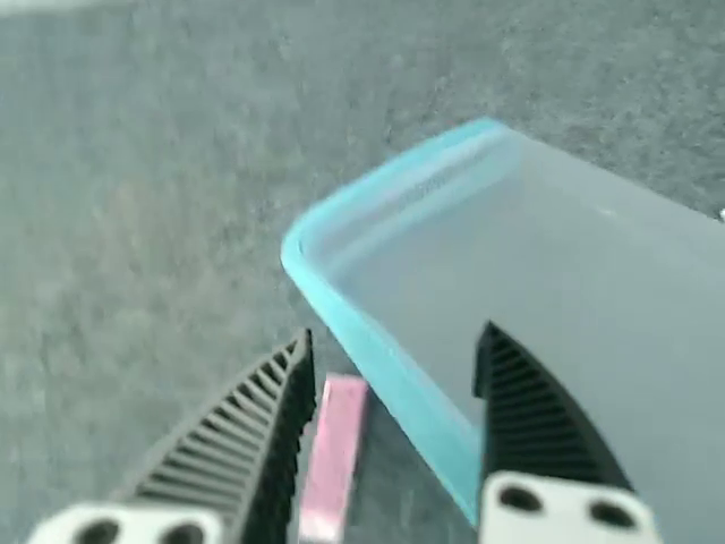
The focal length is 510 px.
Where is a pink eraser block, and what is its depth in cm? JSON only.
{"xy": [333, 453], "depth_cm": 18.6}
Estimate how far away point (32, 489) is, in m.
0.205
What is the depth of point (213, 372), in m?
0.217
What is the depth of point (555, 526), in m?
0.070
